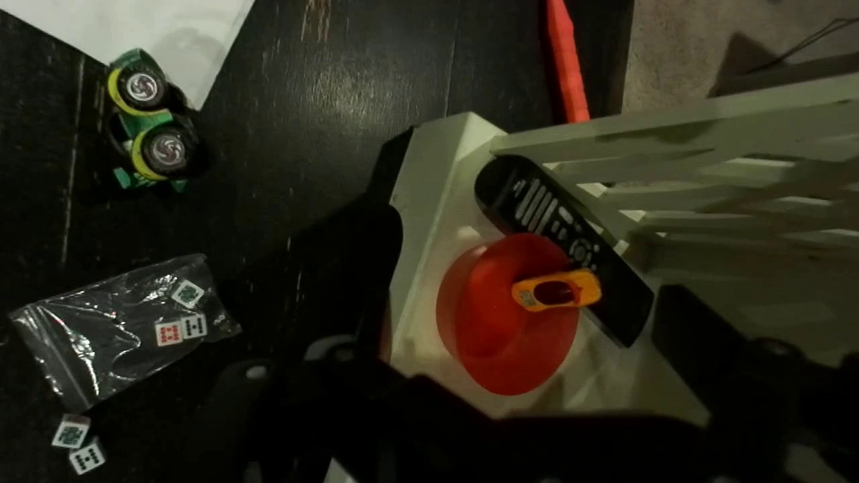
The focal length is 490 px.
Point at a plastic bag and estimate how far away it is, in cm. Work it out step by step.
Pixel: (99, 346)
Opposite edges: (104, 280), (151, 374)
Size in the image = sqrt((151 - 104)^2 + (374 - 280)^2) = 105 px
Physical size ≈ 7.2 cm
Depth = focal length * physical size / size in the image = 490 * 7.2 / 105 = 33.6 cm
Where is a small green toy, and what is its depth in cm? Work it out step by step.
Pixel: (153, 135)
Opposite edges: (145, 52), (159, 181)
Size in the image = sqrt((159 - 145)^2 + (181 - 52)^2) = 130 px
Physical size ≈ 7.8 cm
Depth = focal length * physical size / size in the image = 490 * 7.8 / 130 = 29.4 cm
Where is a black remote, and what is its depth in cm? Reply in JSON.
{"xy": [523, 200], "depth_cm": 36.9}
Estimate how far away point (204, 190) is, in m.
0.36
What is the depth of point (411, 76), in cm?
44.1
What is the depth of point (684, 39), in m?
0.70
